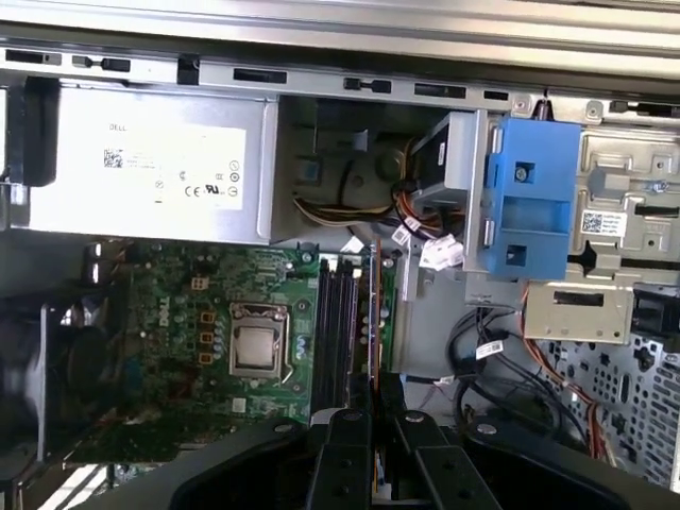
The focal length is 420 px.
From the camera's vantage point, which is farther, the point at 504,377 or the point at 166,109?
the point at 504,377

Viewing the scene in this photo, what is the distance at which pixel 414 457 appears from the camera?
9.5cm

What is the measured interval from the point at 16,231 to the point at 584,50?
31.3 cm

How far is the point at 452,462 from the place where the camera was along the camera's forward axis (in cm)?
9.1

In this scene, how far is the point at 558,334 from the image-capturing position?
232 millimetres

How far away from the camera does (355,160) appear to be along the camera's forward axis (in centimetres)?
37.5

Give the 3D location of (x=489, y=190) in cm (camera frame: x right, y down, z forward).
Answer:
(8.0, -3.7, 22.6)

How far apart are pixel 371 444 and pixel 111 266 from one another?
0.300 meters

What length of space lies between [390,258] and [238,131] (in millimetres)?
192

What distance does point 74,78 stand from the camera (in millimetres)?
212

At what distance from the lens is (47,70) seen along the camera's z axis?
0.208 metres

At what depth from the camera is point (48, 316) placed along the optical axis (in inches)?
8.98

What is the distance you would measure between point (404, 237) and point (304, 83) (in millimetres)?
168

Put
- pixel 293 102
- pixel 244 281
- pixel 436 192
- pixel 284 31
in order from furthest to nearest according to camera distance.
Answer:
pixel 244 281 > pixel 436 192 > pixel 293 102 > pixel 284 31

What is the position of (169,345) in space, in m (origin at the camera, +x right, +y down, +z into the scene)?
(-0.153, 0.077, 0.374)

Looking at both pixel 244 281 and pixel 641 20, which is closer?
pixel 641 20

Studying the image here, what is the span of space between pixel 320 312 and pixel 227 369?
99 mm

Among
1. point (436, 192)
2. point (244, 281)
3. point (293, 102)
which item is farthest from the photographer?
point (244, 281)

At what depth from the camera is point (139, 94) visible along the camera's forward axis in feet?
0.718

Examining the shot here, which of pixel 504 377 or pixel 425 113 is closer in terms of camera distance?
pixel 425 113

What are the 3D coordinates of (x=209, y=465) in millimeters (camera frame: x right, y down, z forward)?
(-28, 45, 90)

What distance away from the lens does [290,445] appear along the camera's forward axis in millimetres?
102

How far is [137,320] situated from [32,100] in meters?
0.210
